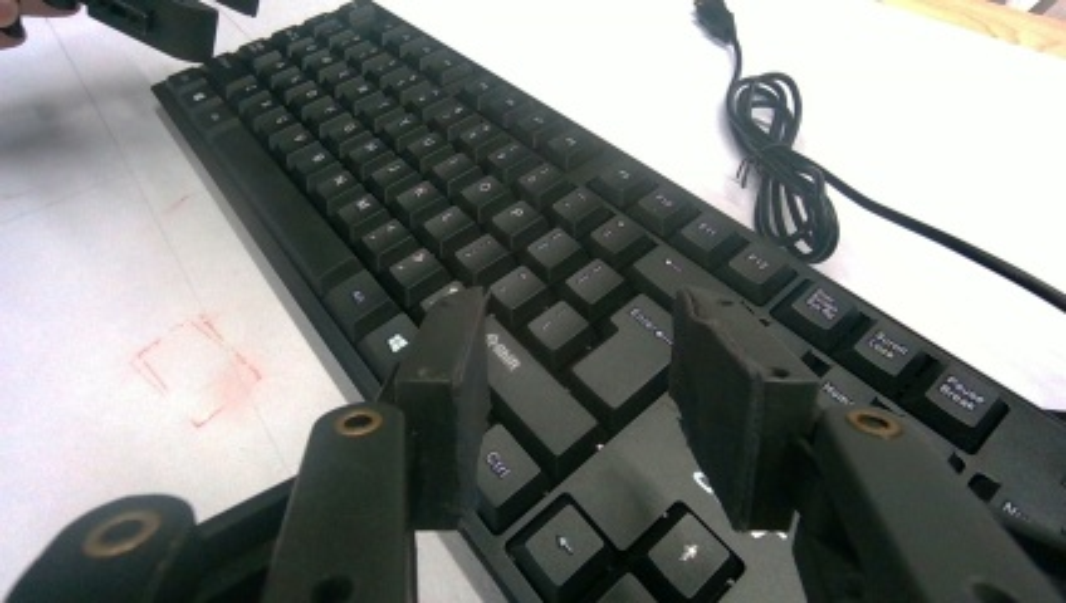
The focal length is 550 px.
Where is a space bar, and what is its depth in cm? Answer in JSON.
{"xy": [315, 249], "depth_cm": 18.6}
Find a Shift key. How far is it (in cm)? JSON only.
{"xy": [546, 418], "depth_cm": 14.0}
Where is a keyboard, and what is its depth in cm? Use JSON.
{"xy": [416, 187], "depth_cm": 20.0}
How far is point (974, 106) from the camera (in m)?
0.252
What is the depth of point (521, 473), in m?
0.132
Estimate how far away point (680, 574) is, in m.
0.116
